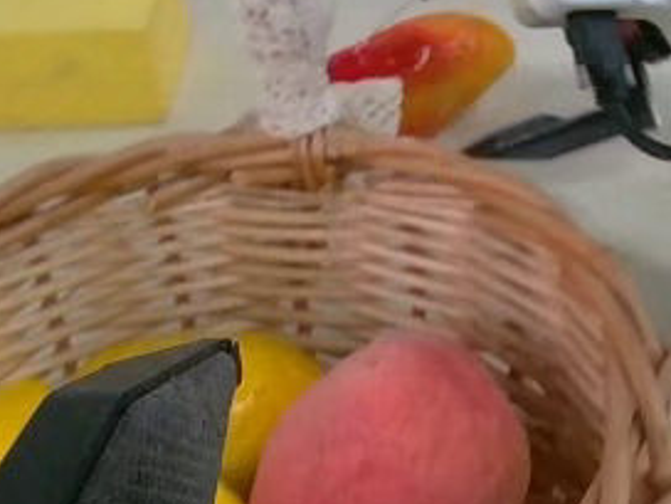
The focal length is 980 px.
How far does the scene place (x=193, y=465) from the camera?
0.306ft

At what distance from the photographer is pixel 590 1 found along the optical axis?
1.093 feet

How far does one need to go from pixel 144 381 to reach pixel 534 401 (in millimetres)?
188

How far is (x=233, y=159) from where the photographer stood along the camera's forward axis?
276 mm

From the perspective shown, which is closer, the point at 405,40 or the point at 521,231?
the point at 521,231

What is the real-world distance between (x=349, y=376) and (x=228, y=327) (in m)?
0.07

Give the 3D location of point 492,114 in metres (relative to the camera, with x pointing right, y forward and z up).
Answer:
(0.075, 0.464, 0.065)

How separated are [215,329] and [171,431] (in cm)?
21.9

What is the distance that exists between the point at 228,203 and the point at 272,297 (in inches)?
1.25

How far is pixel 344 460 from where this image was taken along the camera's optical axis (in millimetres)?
227

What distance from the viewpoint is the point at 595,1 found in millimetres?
333

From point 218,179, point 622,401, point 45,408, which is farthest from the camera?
point 218,179

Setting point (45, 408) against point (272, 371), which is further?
point (272, 371)

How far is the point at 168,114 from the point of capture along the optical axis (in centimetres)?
50.7

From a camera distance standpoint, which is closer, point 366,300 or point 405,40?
point 366,300

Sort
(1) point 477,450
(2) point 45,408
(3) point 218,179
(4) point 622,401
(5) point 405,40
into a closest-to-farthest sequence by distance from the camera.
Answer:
(2) point 45,408 → (4) point 622,401 → (1) point 477,450 → (3) point 218,179 → (5) point 405,40

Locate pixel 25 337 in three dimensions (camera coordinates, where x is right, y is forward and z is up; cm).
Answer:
(-8.7, 29.0, -2.4)

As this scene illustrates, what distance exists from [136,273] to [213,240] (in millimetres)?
25

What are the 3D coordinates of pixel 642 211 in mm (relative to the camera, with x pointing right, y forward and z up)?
(124, 386, 17)

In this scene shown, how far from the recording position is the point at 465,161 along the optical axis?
0.25m

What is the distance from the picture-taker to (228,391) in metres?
0.10

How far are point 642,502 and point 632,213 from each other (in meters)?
0.25

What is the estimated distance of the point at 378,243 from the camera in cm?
27.3
